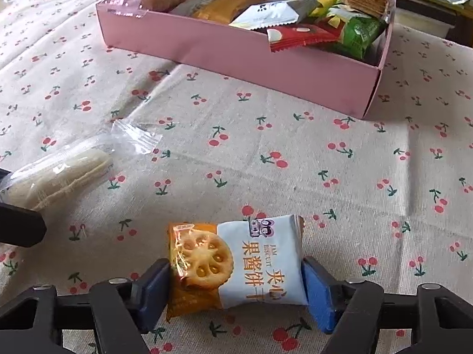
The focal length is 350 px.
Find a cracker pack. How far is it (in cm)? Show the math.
Pixel: (226, 264)
Opposite edges: (231, 221), (237, 305)
Size in the image = √((237 − 231)² + (305 − 221)²) = 84 px
Physical size ≈ 3.4 cm
Distance from the camera = focal length × physical size ÷ size in the image = 350 × 3.4 ÷ 84 = 14.2 cm
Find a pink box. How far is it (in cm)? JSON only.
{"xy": [342, 84], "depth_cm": 23.1}
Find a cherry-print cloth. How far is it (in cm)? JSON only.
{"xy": [459, 185], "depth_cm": 20.4}
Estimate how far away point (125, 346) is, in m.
0.062
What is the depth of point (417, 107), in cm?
25.5
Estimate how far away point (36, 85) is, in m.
0.266
